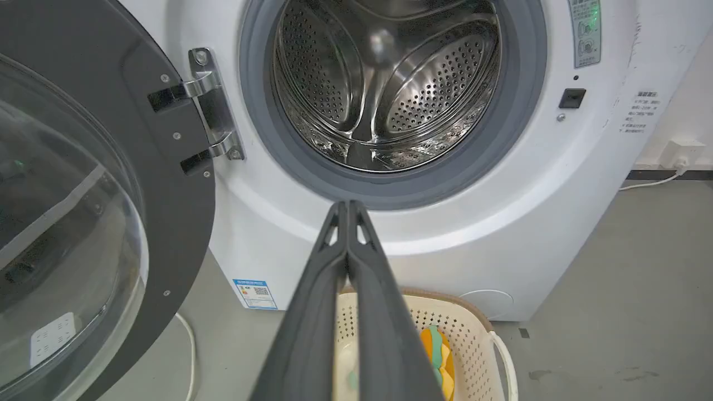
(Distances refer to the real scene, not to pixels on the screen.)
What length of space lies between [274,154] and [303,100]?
11.7 cm

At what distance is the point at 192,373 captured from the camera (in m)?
0.536

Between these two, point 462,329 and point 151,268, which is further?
point 462,329

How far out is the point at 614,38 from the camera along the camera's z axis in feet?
0.845

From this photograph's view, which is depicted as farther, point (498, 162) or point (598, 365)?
point (598, 365)

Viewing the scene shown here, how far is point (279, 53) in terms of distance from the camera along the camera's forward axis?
1.137 ft

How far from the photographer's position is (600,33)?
0.261 m

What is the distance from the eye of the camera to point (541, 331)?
577 millimetres

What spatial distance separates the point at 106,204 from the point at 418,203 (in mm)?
369

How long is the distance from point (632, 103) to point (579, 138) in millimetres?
59

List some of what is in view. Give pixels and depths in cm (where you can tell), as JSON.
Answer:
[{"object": "orange burger", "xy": [436, 351], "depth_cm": 46.7}, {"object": "basket", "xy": [473, 329], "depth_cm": 46.5}, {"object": "door", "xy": [84, 195], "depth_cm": 24.7}, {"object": "drum", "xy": [390, 84]}]

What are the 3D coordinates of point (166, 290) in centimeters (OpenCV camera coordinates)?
(-23.4, 9.8, 33.5)

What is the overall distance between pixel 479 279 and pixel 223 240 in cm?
45.6

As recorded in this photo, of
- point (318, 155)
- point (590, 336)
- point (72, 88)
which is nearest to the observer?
point (72, 88)

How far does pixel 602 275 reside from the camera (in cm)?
66.0

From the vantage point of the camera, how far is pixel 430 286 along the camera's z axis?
0.502 meters

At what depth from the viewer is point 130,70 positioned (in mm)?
246

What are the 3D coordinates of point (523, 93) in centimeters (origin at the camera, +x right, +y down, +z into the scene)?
(19.1, -13.4, 30.4)
